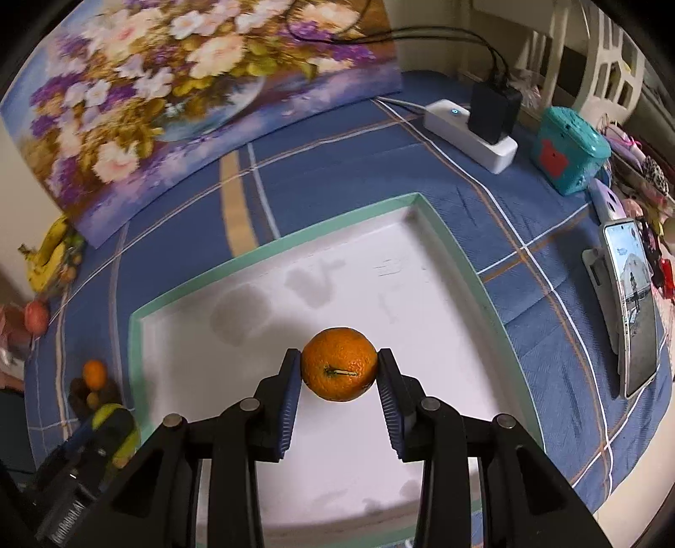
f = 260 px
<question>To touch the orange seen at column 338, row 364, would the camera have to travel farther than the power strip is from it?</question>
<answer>no</answer>
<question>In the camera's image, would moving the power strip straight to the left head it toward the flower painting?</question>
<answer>yes</answer>
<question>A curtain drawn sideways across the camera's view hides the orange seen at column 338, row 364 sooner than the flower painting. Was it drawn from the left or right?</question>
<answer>right</answer>
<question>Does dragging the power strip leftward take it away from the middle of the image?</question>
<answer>no</answer>
